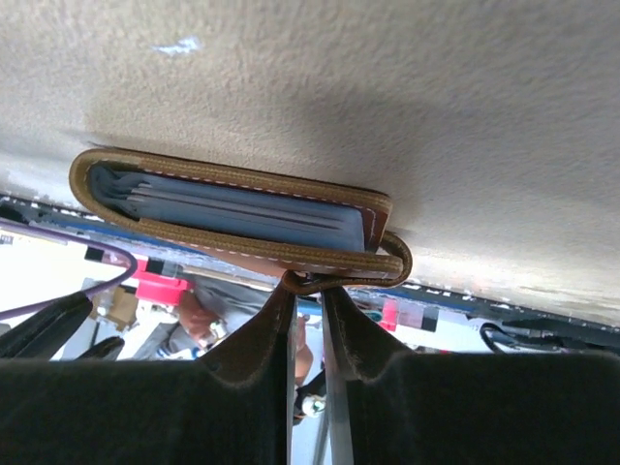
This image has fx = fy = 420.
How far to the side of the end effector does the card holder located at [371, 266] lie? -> right by 0.5 inches
